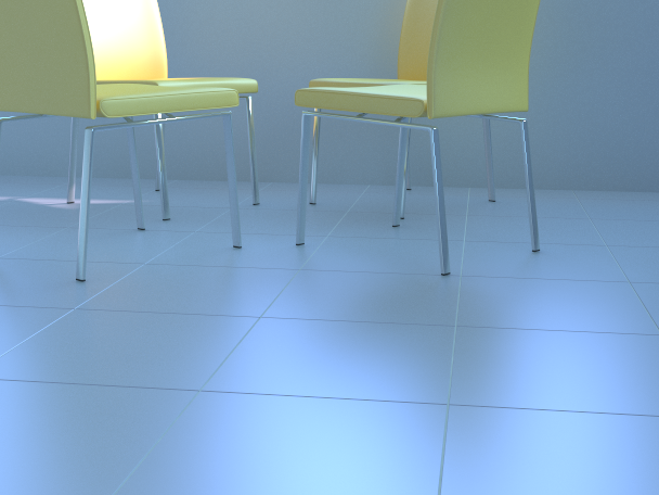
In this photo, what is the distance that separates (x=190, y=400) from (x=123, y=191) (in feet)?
6.63

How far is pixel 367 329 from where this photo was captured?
1.67 m

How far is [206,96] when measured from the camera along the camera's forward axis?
219 centimetres

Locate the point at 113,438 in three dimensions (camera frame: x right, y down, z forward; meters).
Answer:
(-0.27, 0.24, 1.20)

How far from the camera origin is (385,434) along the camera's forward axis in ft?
3.97

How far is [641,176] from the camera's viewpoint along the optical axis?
328 cm

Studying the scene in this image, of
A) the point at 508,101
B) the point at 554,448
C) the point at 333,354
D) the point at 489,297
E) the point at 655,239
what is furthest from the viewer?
the point at 655,239

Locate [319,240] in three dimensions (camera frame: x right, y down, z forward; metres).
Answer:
(-0.03, -0.02, 2.44)

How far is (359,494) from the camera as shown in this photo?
1046mm

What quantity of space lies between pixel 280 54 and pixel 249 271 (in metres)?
1.48

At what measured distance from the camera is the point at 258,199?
298 cm

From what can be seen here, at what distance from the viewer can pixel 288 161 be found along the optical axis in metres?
3.46

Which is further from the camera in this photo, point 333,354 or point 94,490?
point 333,354

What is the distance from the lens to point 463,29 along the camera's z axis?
2.03 metres

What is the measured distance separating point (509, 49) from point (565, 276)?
1.71ft

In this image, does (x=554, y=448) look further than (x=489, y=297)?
No

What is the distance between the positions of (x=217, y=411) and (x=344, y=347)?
33 centimetres

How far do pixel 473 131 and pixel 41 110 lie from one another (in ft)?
5.58

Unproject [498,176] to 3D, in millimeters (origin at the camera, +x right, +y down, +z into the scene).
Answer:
(587, -247, 3352)

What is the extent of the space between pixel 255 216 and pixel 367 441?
1646mm

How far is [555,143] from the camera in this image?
3.30 m

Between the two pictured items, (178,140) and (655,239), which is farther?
(178,140)

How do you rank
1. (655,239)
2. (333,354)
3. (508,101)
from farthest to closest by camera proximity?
(655,239), (508,101), (333,354)
